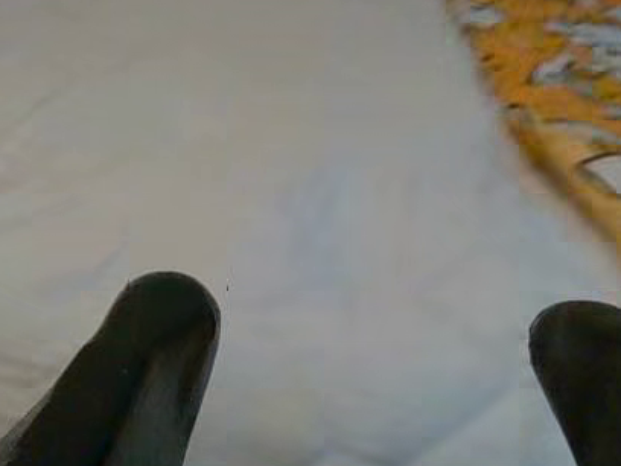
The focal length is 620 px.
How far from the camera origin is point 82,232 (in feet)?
1.268

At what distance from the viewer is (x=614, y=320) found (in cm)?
8.9

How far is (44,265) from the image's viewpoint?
0.358 meters

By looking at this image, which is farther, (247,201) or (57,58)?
(57,58)

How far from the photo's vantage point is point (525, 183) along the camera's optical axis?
51.1cm

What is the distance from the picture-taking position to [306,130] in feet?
1.793

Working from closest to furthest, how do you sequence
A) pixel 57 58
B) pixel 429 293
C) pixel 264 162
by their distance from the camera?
pixel 429 293, pixel 264 162, pixel 57 58

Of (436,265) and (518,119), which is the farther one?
(518,119)

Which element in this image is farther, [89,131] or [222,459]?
[89,131]

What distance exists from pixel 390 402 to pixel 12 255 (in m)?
0.232

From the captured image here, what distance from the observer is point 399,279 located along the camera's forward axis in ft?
1.262

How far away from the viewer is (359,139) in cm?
54.5

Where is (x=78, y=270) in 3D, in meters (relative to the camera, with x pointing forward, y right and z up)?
(0.360, -0.134, -0.022)

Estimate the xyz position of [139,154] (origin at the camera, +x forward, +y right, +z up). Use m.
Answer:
(0.475, -0.130, 0.059)

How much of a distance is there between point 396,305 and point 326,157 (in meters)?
0.183

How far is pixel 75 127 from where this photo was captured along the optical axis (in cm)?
49.8

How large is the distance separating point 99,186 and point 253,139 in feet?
0.460

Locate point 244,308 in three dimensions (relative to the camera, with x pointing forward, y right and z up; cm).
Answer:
(35.0, -3.7, -4.4)

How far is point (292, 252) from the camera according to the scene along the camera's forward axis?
397mm

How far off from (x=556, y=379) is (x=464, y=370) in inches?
9.57

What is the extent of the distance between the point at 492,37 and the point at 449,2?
0.203m

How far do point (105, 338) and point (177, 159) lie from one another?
408mm

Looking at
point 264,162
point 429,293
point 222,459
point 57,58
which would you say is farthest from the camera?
point 57,58
